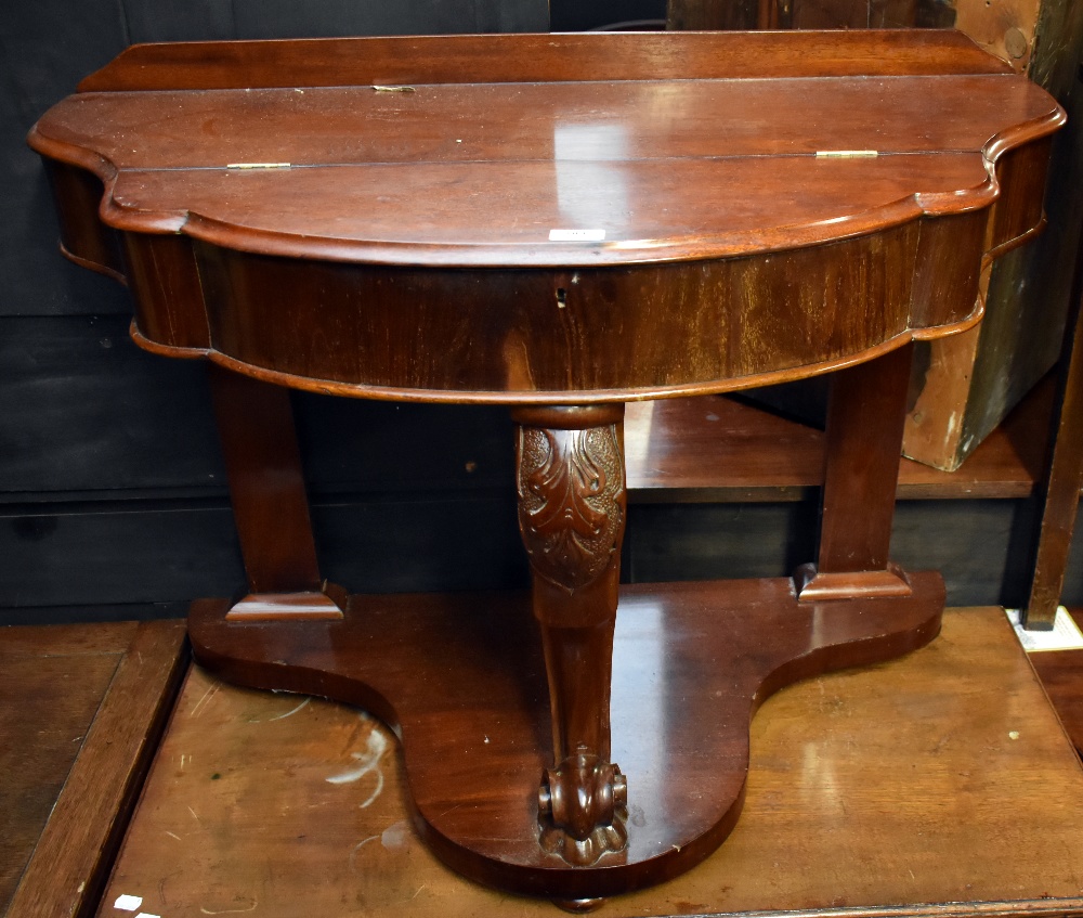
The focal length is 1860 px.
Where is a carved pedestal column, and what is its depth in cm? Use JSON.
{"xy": [577, 612], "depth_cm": 190.6}
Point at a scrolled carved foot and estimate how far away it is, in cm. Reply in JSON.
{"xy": [583, 810], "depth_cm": 204.8}
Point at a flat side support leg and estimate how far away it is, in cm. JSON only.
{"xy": [269, 503], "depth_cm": 239.9}
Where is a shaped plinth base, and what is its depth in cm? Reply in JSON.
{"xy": [504, 709], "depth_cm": 229.8}
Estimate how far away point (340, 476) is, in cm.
252.9
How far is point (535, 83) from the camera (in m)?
2.17
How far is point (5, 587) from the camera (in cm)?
261.9
